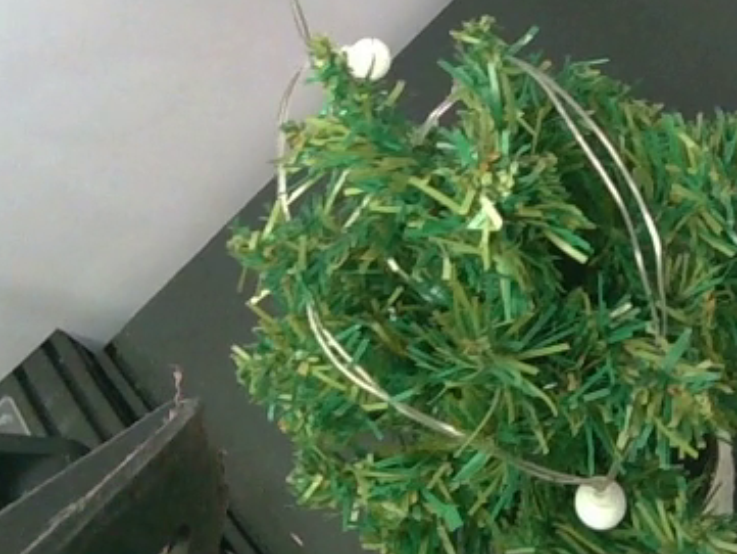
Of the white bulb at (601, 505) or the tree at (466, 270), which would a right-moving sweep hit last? The white bulb.
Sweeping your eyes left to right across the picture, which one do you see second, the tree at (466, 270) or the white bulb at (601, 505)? The white bulb.
